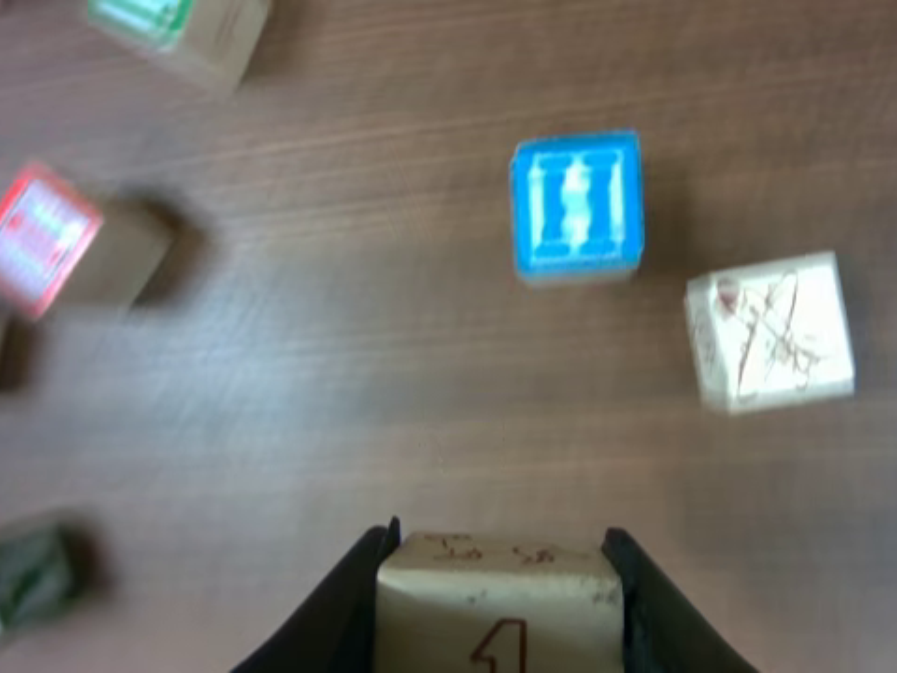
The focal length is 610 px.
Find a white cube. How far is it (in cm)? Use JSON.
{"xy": [765, 311], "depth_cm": 14.1}
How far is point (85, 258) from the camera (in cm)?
16.8
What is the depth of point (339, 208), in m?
0.187
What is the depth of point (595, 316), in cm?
17.6
